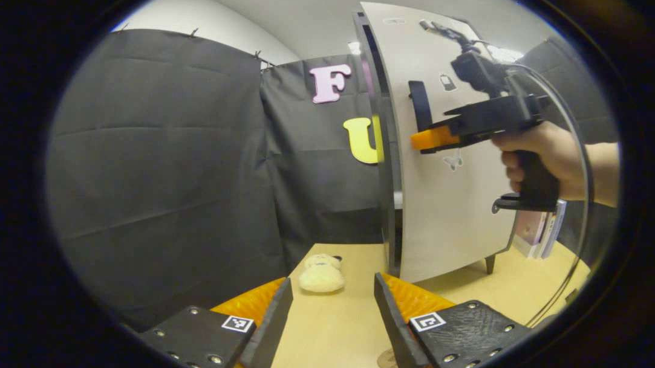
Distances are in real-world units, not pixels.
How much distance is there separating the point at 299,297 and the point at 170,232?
60.9cm

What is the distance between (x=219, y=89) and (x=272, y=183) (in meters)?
0.752

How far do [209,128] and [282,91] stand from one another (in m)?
0.640

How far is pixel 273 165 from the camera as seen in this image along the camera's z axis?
1.189m

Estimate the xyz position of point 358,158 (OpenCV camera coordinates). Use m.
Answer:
(0.181, -0.165, 1.092)

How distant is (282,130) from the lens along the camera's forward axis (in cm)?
117.7

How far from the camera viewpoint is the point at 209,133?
0.833 m

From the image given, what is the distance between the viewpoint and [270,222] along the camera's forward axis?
1.133 metres

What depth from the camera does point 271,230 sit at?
44.51 inches

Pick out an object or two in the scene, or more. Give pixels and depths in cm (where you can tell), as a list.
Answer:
- wooden table (333, 326)
- cream plush toy (321, 274): 57.9 cm
- round cork coaster (387, 360)
- pale grey cabinet door (454, 211)

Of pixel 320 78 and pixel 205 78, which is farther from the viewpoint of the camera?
pixel 320 78

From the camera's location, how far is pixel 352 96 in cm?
115.1

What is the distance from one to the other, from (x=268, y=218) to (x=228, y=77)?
1061mm

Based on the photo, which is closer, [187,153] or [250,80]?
[187,153]

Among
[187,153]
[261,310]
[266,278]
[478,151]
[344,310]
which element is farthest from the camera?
[266,278]

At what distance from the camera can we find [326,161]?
1.113 meters

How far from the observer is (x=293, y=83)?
3.952ft

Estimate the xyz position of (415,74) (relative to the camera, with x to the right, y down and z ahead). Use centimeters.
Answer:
(19.1, -26.5, 32.1)
